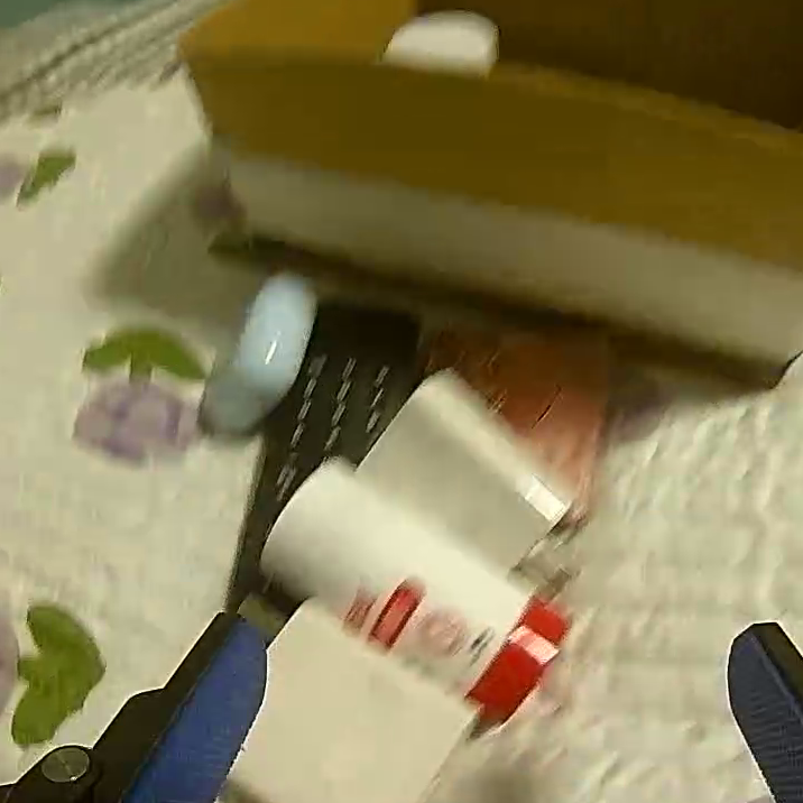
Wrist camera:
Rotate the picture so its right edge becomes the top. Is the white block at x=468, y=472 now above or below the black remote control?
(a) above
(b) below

(a) above

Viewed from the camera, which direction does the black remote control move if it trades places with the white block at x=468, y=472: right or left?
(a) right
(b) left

(a) right

